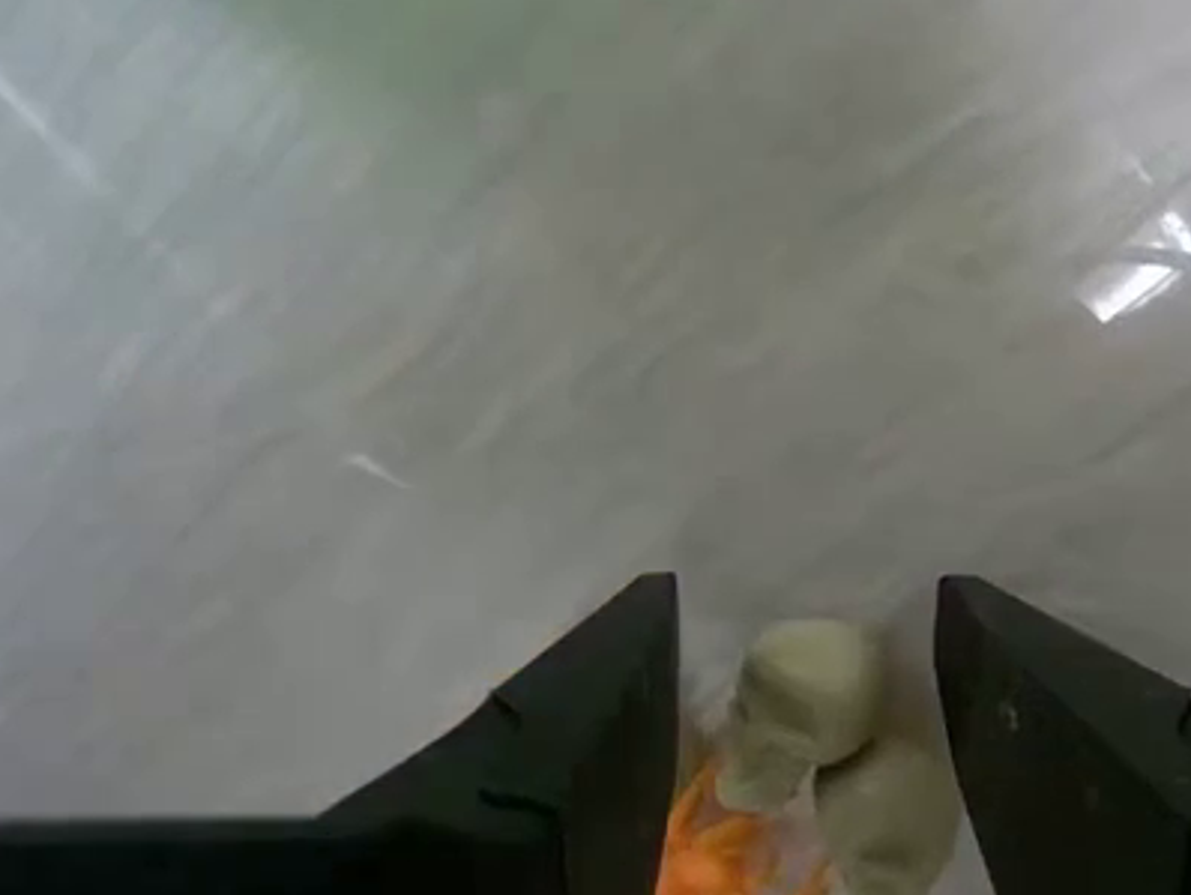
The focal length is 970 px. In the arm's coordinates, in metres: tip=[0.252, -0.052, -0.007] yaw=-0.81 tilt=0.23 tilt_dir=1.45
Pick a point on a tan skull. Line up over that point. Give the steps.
Tan skull: at (803, 707)
Going straight down, the gripper lands at: (813, 618)
Error right in the image ≈ -0.001 m
Error up in the image ≈ -0.008 m
Image right, in the arm's axes = (cos(yaw), sin(yaw)) = (cos(-0.81), sin(-0.81)) = (0.689, -0.724)
Image up, in the arm's axes = (-sin(yaw), cos(yaw)) = (0.724, 0.689)
Move = error right × image right + error up × image up = -0.001 × (0.689, -0.724) + (-0.008) × (0.724, 0.689) = (-0.006, -0.005) m
Target = tip + move = (0.252, -0.052) + (-0.006, -0.005) = (0.246, -0.057) m
Distance to move = √((-0.006)² + (-0.005)²) = 0.008 m
Already lined up (within 0.02 m)? 0.008 < 0.02, so yes
